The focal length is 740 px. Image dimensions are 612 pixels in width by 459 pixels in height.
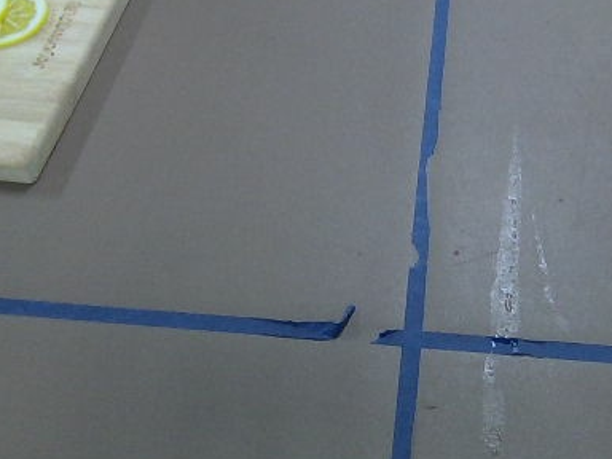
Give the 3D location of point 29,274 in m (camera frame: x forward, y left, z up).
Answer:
(0.429, 0.155, -0.026)

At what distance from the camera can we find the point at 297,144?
0.473m

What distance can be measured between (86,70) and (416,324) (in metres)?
0.288

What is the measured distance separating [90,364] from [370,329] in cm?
14.7

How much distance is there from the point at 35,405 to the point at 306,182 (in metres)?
0.194

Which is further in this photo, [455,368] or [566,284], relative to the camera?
[566,284]

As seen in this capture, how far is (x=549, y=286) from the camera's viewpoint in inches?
15.48

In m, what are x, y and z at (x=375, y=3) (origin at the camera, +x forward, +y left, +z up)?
(0.551, -0.052, 0.166)

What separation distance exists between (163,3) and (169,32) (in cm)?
3.4

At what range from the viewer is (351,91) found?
1.634 ft

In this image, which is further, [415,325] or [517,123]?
[517,123]

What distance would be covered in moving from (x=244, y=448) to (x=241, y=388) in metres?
0.032

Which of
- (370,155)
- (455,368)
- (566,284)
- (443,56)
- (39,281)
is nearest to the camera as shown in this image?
(455,368)

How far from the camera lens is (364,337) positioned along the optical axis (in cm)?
38.5

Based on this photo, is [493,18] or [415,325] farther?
[493,18]

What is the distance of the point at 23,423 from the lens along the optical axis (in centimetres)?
37.4

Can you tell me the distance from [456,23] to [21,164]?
1.006ft

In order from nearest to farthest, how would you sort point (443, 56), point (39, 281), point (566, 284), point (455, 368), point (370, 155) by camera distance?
point (455, 368) → point (566, 284) → point (39, 281) → point (370, 155) → point (443, 56)

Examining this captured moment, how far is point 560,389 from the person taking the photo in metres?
0.357

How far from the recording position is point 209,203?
0.450 metres

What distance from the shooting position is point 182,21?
555mm

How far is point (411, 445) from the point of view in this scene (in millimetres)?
347

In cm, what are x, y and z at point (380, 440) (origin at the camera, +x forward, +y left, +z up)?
(35.0, -3.6, -10.2)
